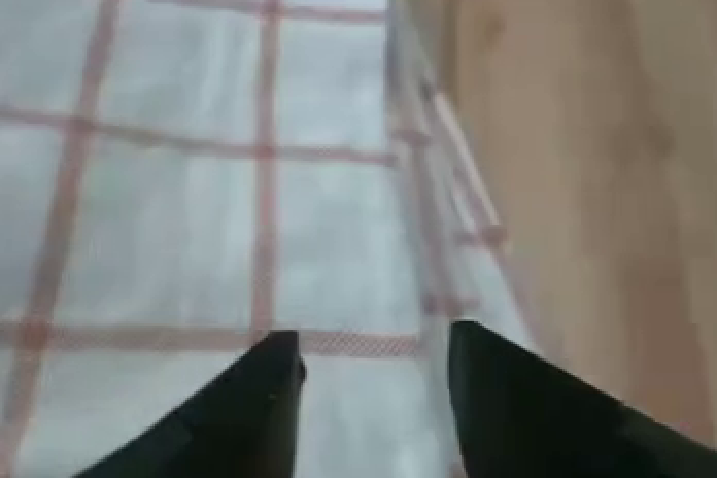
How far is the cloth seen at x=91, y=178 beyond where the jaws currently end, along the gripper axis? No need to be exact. 4 in
